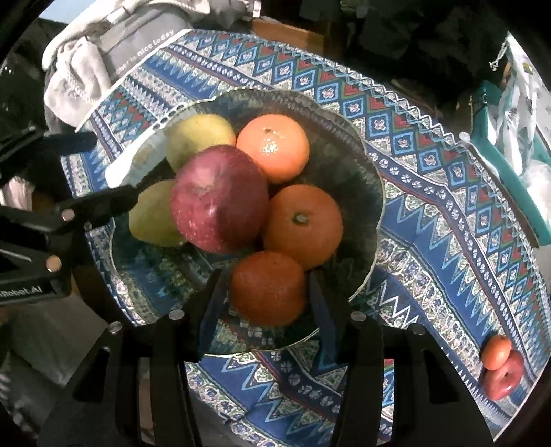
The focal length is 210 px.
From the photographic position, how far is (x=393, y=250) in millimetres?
151

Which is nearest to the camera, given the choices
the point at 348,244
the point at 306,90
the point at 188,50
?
the point at 348,244

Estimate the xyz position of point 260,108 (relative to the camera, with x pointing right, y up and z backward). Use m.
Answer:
(-0.006, 0.116, -0.193)

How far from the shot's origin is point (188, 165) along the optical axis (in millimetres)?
132

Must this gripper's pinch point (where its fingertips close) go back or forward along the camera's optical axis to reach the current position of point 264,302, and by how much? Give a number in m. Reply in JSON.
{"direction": "back", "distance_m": 0.040}

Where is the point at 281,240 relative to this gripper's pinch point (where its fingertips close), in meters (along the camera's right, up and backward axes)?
(0.009, 0.024, -0.012)

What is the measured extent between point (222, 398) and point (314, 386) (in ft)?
0.28

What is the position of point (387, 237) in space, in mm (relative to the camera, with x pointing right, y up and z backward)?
(103, -13, -160)

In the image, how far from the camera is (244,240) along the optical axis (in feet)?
0.43

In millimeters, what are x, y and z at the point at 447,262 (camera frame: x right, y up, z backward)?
(168, -38, -141)

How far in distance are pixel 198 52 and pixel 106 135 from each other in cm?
21.6

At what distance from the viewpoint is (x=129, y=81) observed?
0.927 ft

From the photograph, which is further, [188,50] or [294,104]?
[188,50]

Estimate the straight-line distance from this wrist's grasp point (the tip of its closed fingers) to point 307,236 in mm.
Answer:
39

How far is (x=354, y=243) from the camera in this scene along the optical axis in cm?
14.1

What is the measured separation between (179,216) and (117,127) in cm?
29.4

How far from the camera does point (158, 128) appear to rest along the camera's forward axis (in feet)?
0.80

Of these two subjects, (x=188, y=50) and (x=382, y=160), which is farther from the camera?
(x=188, y=50)

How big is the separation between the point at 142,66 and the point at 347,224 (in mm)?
455

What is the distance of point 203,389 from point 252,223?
0.16 m

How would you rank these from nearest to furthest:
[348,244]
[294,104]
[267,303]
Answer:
[267,303]
[348,244]
[294,104]

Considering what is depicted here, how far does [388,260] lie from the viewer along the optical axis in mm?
149

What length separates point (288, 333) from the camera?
11.7cm

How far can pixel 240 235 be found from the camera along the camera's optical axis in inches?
5.00

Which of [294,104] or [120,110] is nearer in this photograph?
[294,104]

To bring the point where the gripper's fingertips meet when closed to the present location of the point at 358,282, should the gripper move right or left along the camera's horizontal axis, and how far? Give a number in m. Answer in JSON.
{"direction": "right", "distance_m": 0.058}

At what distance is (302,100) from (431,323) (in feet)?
0.80
